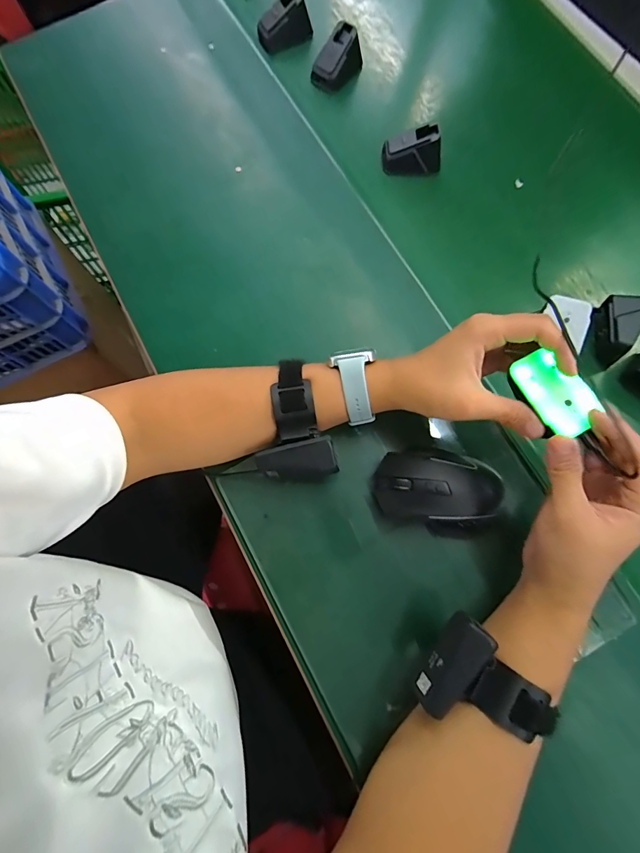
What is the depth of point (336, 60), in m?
0.47
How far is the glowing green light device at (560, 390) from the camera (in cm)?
29.9
